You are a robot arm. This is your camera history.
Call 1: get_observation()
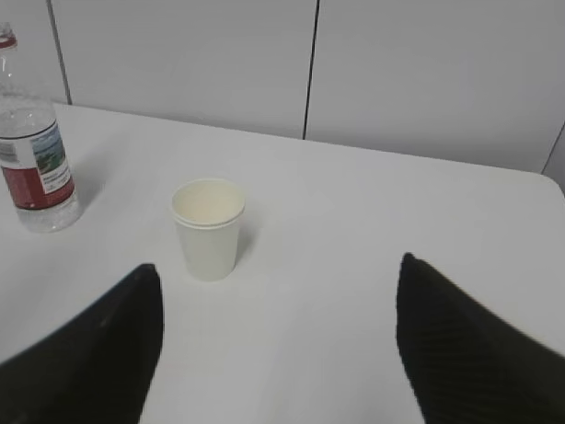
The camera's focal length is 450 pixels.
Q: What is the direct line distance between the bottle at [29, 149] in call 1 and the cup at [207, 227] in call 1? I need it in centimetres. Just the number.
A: 20.2
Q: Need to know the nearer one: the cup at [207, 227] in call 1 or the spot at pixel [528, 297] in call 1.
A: cup at [207, 227] in call 1
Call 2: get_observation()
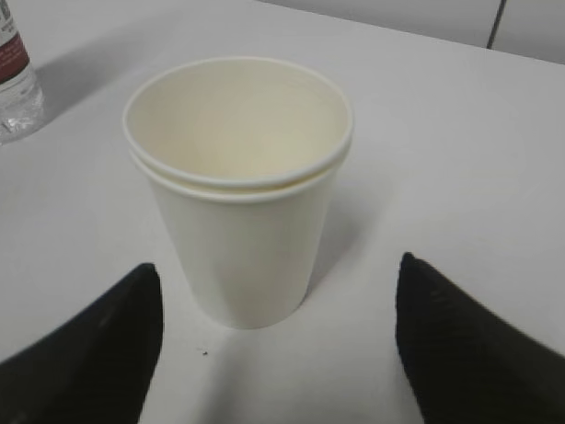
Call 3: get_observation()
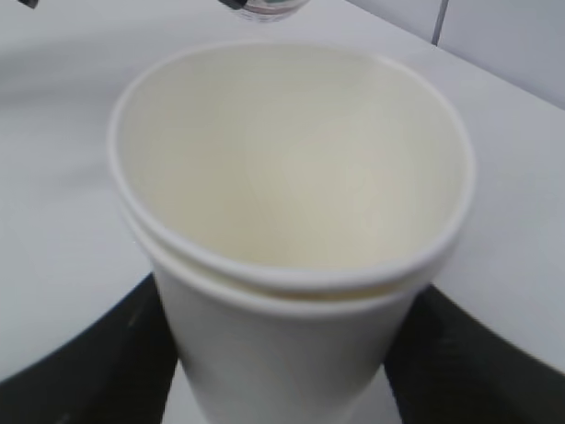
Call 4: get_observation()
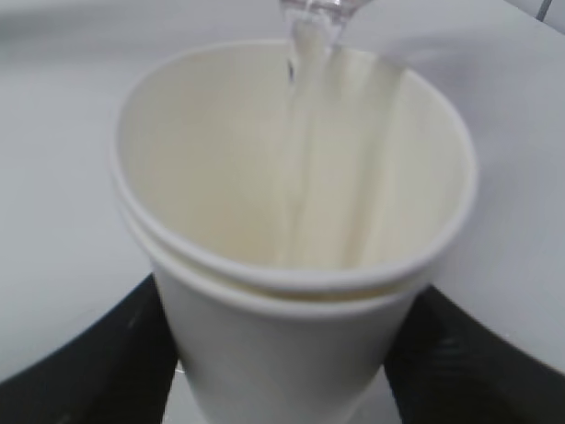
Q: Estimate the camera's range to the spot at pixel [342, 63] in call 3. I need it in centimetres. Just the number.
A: 11.1
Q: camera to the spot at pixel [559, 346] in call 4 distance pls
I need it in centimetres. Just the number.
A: 18.2
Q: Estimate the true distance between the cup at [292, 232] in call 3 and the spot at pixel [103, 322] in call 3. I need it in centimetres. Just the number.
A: 6.7
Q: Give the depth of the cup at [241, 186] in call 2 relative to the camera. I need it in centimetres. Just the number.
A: 12.2
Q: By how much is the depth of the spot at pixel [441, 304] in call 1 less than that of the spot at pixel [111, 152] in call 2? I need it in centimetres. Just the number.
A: 17.7
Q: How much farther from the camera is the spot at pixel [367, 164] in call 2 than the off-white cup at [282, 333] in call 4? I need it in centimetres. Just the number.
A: 19.4
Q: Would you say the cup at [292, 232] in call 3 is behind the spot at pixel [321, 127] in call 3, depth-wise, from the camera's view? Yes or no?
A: yes
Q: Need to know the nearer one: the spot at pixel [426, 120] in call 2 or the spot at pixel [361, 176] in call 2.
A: spot at pixel [361, 176] in call 2
